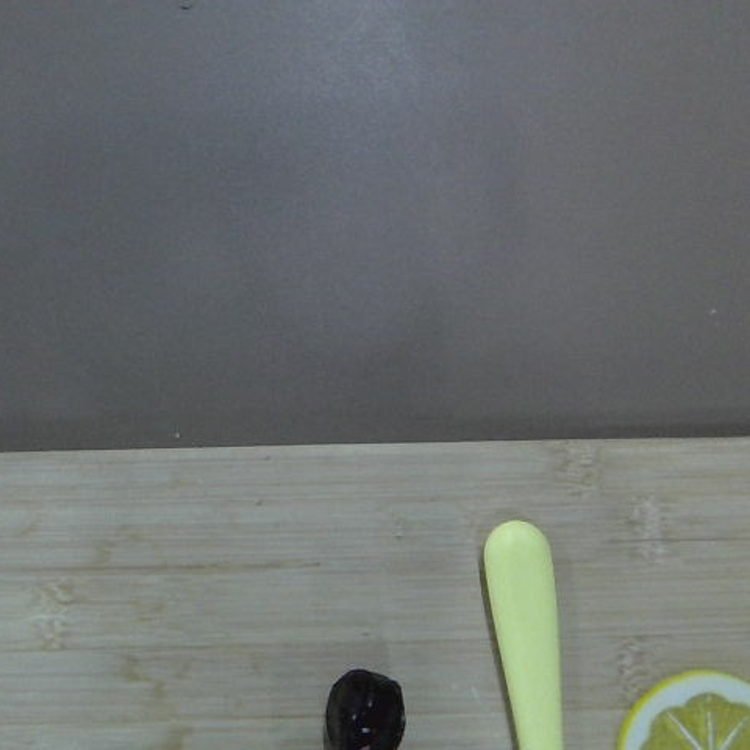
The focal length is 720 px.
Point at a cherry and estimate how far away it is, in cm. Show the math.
Position in the image: (364, 713)
Edges: (325, 709), (403, 709)
Size in pixels = 403 − 325 = 78 px
Real size ≈ 2.4 cm
Distance from the camera = focal length × real size / size in pixels = 720 × 2.4 / 78 = 22.2 cm
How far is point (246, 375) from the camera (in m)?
0.262
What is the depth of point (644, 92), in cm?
27.9
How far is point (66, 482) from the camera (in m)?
0.241
